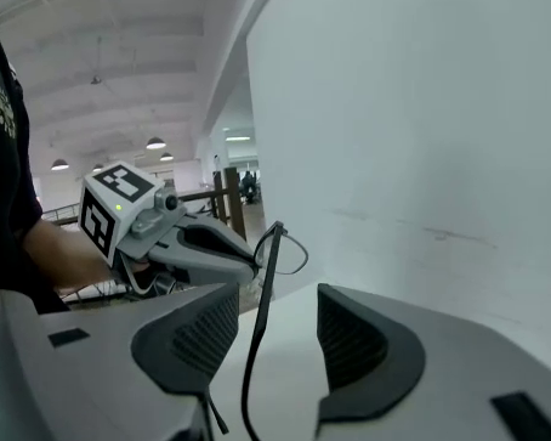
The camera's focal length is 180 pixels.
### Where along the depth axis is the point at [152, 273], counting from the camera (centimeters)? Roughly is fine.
18

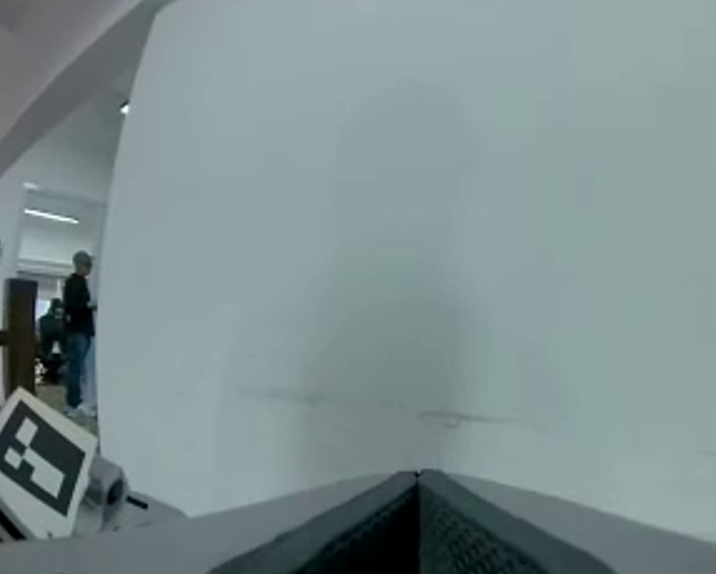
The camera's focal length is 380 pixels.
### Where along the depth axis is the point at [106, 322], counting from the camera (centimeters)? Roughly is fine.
94

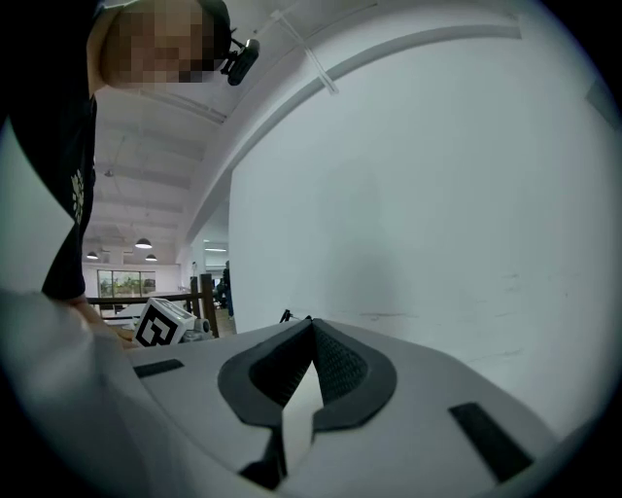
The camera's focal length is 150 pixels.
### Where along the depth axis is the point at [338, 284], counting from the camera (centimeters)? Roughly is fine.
46

